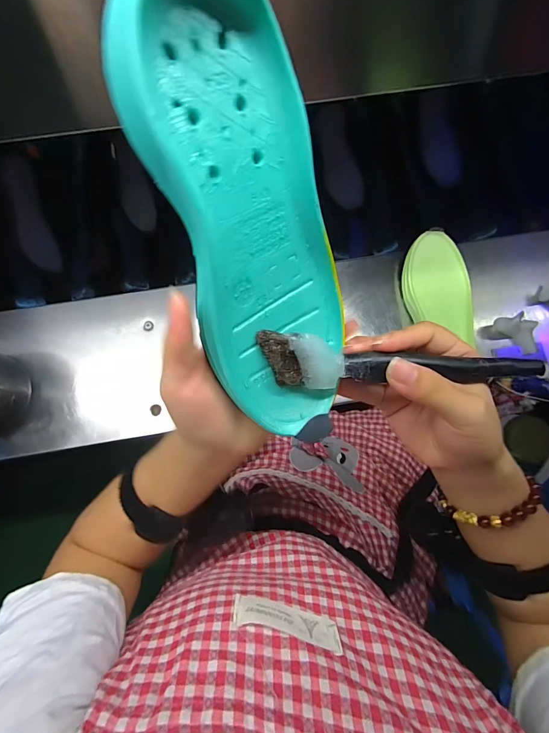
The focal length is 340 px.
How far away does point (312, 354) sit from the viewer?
199 millimetres

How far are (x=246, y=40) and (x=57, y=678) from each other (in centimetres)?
31.8

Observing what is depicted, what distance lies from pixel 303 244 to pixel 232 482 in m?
0.324

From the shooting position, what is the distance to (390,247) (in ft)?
2.119

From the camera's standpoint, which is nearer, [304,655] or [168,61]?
[168,61]

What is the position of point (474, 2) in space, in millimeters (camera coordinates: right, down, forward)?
(324, -595, 550)

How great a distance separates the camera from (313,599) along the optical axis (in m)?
0.246

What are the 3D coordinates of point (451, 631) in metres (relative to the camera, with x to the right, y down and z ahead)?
(0.263, 0.394, 0.543)

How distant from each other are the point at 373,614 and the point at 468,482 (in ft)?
0.365

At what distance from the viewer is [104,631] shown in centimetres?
21.1

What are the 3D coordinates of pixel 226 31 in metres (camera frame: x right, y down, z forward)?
(-0.021, -0.143, 0.139)

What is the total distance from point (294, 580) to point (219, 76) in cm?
31.0

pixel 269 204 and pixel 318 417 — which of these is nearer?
pixel 269 204

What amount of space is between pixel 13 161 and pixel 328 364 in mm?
689

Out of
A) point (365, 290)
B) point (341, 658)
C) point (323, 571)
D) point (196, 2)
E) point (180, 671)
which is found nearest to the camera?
point (196, 2)

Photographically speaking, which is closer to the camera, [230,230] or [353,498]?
[230,230]

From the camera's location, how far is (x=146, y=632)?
0.717 feet

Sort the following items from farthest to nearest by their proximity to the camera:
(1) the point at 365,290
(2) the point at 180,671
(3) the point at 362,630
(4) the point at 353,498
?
(1) the point at 365,290 > (4) the point at 353,498 > (3) the point at 362,630 > (2) the point at 180,671

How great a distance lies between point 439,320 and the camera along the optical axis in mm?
546

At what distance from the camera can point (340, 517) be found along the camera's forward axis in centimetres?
38.7

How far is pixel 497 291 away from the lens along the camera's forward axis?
630mm

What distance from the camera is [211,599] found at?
0.232 meters

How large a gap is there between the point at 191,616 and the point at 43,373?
1.567ft
